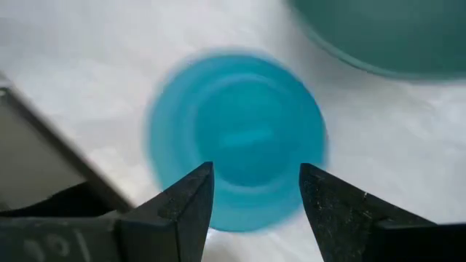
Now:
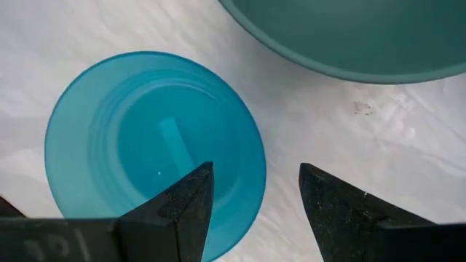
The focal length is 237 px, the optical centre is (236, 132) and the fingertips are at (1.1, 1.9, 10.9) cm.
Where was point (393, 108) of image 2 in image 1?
[457, 110]
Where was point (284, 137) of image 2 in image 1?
[347, 134]
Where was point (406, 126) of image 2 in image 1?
out of view
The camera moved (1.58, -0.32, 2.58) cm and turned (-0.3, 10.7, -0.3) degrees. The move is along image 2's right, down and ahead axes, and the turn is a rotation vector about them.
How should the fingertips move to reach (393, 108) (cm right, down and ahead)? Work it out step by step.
Match in image 1: (457, 110)
Lens distortion: small
Corrected for the turn = (457, 110) rotated by (0.3, -10.7, 0.3) degrees = (386, 113)
Disparity in x = 386 - 393 = -7 px, too small to triangulate
Depth: about 15.8 cm
Right of the camera: about 10.6 cm
Down from the camera: about -1.7 cm
From the fingertips = (right, down, depth) - fingertips = (10.6, -1.7, 15.8) - (1.1, 1.9, 10.9) = (9.5, -3.6, 4.9) cm
Would the fingertips close on that exact spot? no
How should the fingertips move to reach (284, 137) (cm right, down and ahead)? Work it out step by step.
Match in image 1: (347, 134)
Lens distortion: small
Corrected for the turn = (347, 134) rotated by (0.3, -10.7, 0.3) degrees = (297, 133)
Disparity in x = 297 - 284 = 13 px
Pixels from centre = 297 - 236 = 61 px
Depth = (focal length * move right - pixels from centre * move ahead) / disparity = (237 * 1.58 - 61 * 2.58) / 13 = (374.46 - 157.38) / 13 = 217.08 / 13 = 16.7 cm
Right of the camera = (x - centre x) * depth / focal length = (284 - 236) * 16.7 / 237 = 3.4 cm
Down from the camera = (y - centre y) * depth / focal length = (137 - 132) * 16.7 / 237 = 0.4 cm
From the fingertips = (right, down, depth) - fingertips = (3.4, 0.4, 16.7) - (1.1, 1.9, 10.9) = (2.3, -1.5, 5.8) cm
Would the fingertips close on that exact spot? no
